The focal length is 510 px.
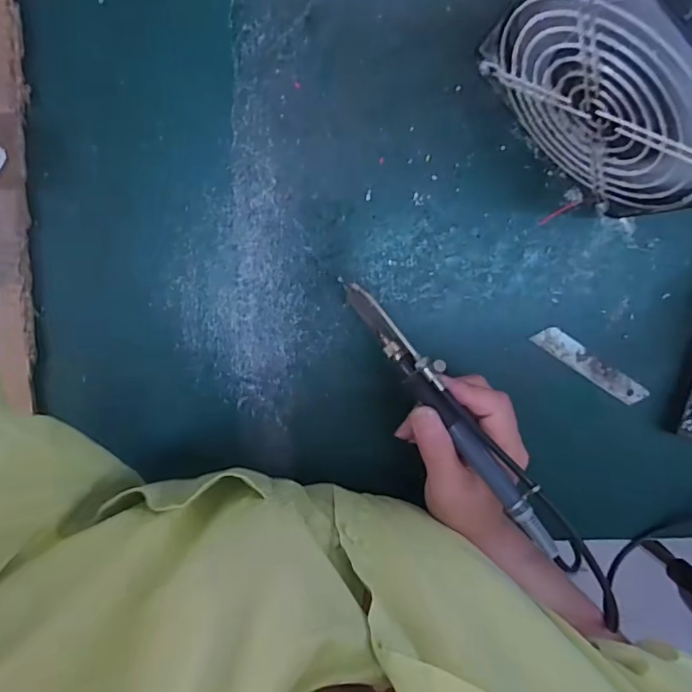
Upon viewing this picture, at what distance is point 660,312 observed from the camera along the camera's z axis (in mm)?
382

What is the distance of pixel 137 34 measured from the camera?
32.4 cm

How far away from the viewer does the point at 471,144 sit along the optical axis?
0.352 m

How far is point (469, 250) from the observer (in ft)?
1.199

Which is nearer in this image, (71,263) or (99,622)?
(99,622)

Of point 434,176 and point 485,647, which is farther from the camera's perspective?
point 434,176

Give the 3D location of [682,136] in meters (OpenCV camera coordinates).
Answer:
(0.161, -0.100, 0.245)

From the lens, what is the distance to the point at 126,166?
0.339m

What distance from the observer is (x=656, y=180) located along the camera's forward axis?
0.936 ft

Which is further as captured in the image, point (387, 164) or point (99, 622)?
point (387, 164)

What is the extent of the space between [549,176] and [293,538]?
0.963 feet

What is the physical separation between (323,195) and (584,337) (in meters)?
0.218

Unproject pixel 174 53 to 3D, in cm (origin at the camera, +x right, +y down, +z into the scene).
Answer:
(-10.9, -18.6, 32.8)

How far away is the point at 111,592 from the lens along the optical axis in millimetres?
204

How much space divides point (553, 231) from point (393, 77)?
0.505ft

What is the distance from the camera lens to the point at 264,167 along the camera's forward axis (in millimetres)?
345

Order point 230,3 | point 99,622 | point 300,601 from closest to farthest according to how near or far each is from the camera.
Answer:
point 99,622, point 300,601, point 230,3

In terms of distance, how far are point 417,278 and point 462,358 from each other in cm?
6.7

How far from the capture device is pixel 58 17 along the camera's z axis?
1.041 ft

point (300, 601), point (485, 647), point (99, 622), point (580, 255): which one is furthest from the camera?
point (580, 255)

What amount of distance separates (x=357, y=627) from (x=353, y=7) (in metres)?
0.354

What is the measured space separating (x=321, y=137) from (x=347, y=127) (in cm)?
1.9

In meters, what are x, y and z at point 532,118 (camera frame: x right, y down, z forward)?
(0.120, -0.146, 0.330)
